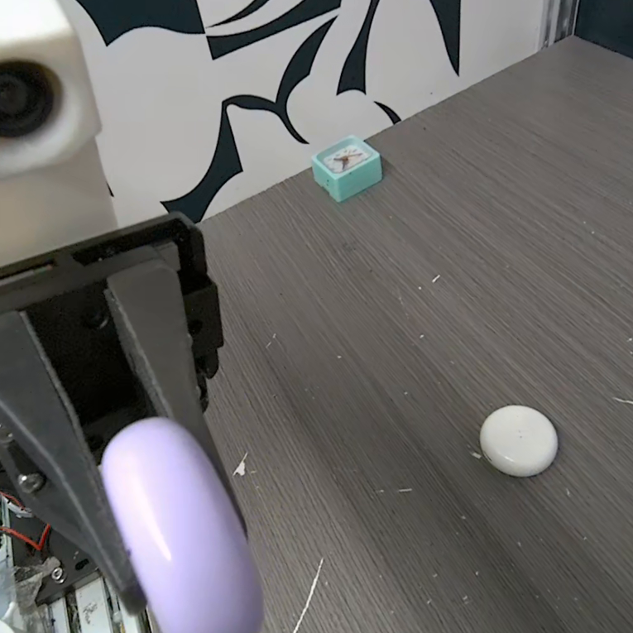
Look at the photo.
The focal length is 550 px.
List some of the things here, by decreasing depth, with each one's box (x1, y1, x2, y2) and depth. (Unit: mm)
1. teal box: [312, 137, 382, 203], 615 mm
2. white round soap: [480, 405, 559, 477], 382 mm

